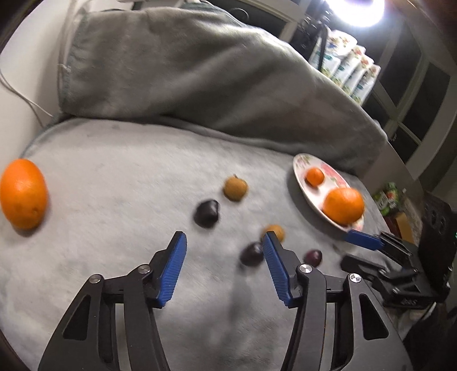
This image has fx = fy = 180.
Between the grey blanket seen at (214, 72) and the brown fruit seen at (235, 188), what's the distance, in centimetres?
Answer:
approx. 17.0 centimetres
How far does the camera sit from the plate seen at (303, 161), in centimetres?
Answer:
approx. 30.6 centimetres
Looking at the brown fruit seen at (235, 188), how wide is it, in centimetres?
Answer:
approx. 2.7 centimetres
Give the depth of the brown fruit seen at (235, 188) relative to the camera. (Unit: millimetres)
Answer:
approx. 203 millimetres
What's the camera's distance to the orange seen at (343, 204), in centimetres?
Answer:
approx. 21.0 centimetres
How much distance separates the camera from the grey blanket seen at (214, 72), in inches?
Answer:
approx. 8.4 inches
